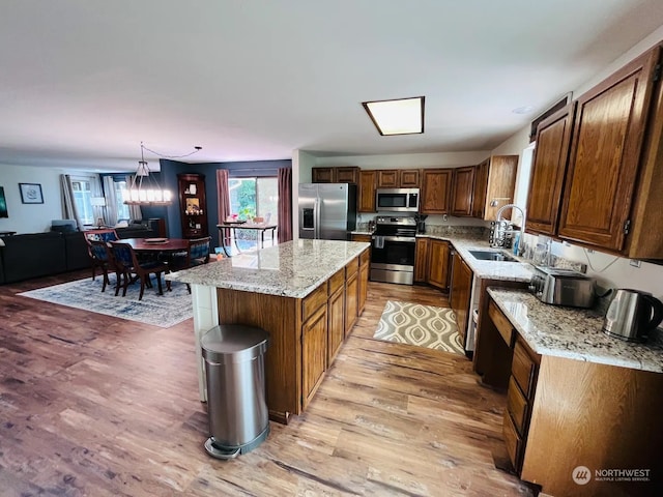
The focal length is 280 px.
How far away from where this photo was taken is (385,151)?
5199 millimetres

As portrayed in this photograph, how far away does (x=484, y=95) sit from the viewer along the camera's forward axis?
240 cm

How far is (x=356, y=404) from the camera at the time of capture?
6.90 ft

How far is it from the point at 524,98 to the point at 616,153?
5.00ft

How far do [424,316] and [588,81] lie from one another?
9.12 ft

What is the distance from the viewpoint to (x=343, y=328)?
2842mm

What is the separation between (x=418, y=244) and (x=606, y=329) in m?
3.56

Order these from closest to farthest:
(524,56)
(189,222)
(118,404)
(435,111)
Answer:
(524,56) → (118,404) → (435,111) → (189,222)

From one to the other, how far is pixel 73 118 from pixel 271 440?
4028 mm

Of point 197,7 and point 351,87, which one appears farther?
point 351,87

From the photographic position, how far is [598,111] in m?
1.42

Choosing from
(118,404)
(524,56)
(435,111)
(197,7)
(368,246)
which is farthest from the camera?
(368,246)

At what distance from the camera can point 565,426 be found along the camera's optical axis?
4.34 ft

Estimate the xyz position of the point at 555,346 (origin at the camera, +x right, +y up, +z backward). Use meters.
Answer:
(1.03, -0.45, -1.28)

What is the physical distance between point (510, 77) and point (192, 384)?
11.4 feet

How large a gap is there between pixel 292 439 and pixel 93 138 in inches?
200

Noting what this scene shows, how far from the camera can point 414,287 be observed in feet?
16.3

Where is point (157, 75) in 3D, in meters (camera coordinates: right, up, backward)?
(-1.29, 1.29, -2.07)

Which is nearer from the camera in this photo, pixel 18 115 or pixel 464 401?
pixel 464 401

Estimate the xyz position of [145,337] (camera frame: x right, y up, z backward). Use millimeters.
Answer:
(-2071, -986, -3092)

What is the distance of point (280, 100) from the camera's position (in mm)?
2604

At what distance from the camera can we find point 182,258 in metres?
4.61
